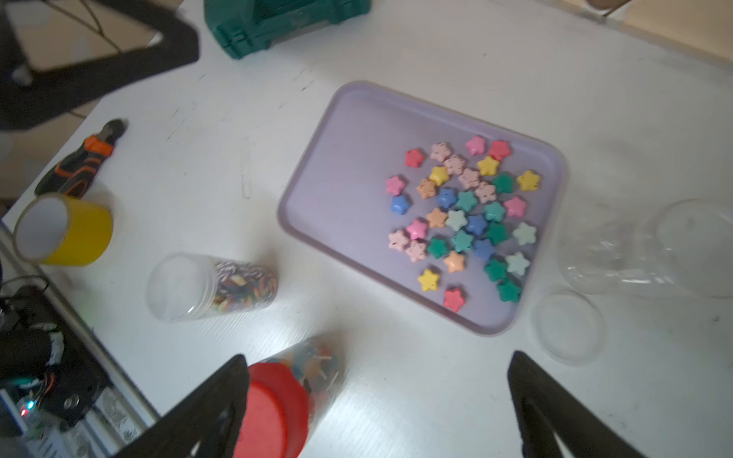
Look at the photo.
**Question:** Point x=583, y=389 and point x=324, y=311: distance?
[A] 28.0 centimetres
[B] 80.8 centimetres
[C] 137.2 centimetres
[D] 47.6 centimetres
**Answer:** [A]

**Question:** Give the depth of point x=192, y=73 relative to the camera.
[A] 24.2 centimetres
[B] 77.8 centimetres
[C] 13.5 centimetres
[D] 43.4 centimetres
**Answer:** [D]

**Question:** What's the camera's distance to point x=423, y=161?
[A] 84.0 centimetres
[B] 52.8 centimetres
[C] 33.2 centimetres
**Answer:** [C]

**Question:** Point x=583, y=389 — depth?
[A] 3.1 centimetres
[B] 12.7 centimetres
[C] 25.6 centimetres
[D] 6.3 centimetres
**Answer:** [C]

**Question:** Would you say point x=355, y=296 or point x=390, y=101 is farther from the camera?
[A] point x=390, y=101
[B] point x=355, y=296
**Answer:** [A]

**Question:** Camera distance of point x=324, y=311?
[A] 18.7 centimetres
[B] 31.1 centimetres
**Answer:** [B]

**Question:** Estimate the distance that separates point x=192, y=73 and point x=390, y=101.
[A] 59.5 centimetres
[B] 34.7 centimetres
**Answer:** [B]

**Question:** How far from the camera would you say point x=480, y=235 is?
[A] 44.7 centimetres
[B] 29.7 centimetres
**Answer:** [B]

